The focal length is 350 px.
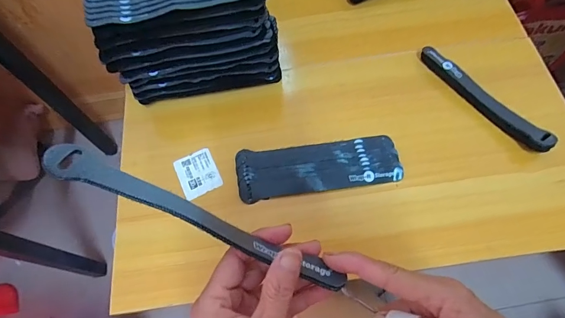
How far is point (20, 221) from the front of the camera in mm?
913

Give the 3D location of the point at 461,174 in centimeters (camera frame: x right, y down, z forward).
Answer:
(22.6, 2.0, 44.4)

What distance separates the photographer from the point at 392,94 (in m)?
0.48

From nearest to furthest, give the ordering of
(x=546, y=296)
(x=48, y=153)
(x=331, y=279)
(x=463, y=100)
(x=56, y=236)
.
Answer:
(x=48, y=153) → (x=331, y=279) → (x=463, y=100) → (x=546, y=296) → (x=56, y=236)

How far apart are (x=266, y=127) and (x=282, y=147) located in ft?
0.13

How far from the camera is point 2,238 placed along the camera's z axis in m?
0.63

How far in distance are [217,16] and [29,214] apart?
33.98 inches

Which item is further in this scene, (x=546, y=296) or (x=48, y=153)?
(x=546, y=296)

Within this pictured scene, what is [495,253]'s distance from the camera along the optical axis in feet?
1.28

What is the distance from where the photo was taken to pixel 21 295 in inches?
34.58

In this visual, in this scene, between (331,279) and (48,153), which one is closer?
(48,153)

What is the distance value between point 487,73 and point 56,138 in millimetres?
1166

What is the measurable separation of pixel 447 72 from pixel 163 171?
1.318ft

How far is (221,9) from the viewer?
1.306 feet

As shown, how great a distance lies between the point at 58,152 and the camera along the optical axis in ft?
0.67

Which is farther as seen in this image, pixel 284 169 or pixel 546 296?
pixel 546 296

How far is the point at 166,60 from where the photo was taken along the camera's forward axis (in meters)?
0.44

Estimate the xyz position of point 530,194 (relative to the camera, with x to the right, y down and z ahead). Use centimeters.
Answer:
(29.4, 4.2, 41.7)

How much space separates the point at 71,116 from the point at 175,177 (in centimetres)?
57.7

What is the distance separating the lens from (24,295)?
87.6 centimetres

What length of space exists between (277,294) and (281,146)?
0.27 m

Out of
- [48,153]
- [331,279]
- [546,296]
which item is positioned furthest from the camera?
[546,296]

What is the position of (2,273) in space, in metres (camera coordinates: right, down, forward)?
(-0.731, 0.298, 0.917)
